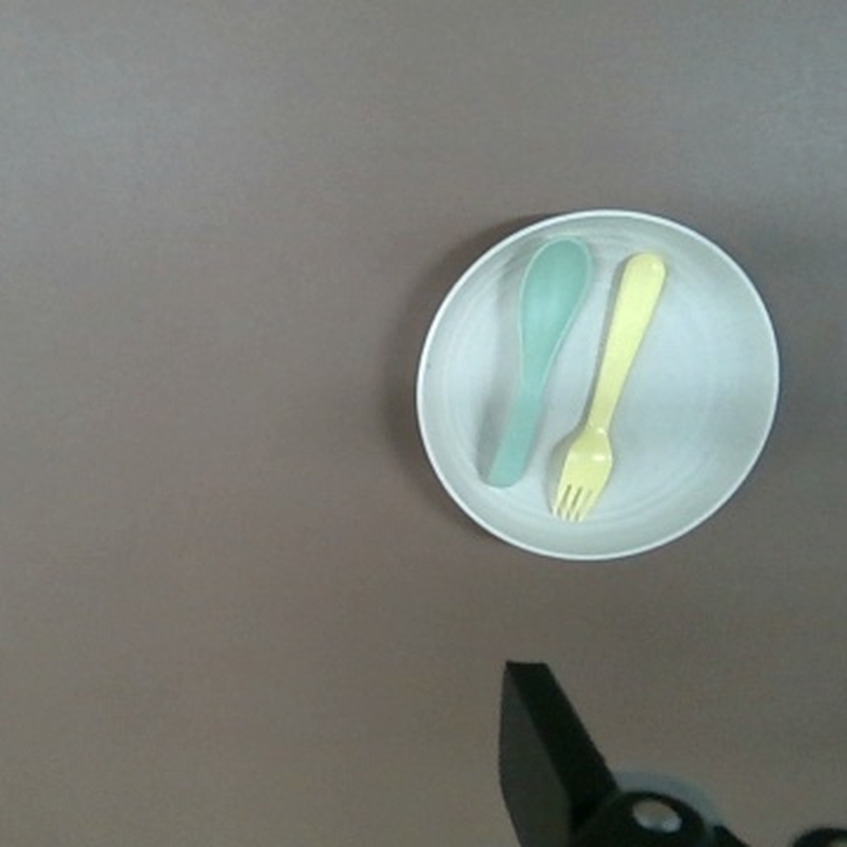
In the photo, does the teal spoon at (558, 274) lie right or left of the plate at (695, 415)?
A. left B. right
A. left
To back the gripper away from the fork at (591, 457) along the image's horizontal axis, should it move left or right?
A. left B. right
A. left
